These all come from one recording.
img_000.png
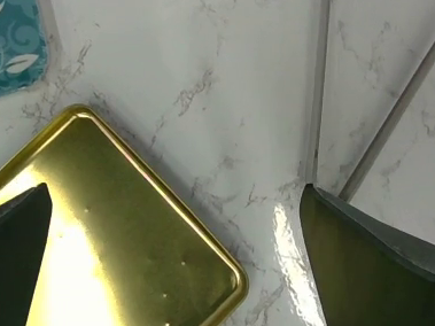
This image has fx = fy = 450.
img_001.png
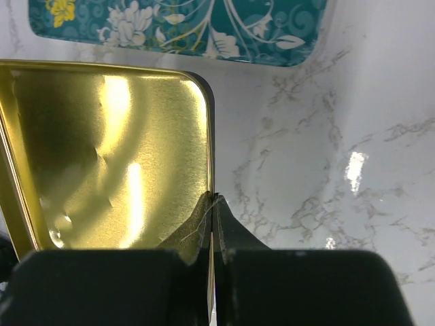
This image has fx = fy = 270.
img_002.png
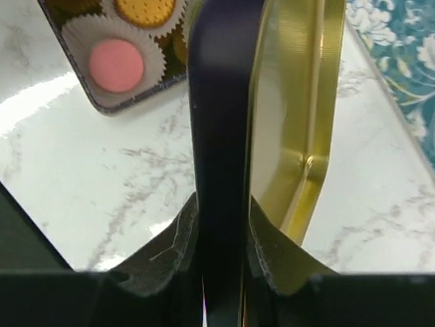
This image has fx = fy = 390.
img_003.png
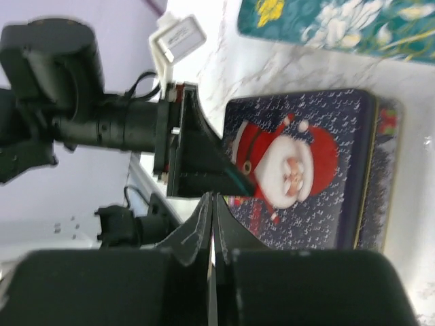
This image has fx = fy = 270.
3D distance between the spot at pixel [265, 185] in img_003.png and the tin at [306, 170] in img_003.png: 4.8cm
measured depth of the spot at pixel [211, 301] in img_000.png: 30.4cm
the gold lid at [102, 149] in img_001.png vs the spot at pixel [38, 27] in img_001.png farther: the spot at pixel [38, 27] in img_001.png
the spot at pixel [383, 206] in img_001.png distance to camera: 24.1cm
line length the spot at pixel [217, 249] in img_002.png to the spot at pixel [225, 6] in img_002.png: 5.9cm
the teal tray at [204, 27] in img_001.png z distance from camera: 27.5cm
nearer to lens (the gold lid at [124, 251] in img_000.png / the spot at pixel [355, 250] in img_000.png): the spot at pixel [355, 250] in img_000.png
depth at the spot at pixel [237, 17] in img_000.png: 31.8cm
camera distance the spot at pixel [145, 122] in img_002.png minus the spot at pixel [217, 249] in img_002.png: 24.3cm
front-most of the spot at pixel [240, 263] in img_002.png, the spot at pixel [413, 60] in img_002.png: the spot at pixel [240, 263] in img_002.png
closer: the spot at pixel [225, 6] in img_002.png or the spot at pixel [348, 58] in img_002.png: the spot at pixel [225, 6] in img_002.png
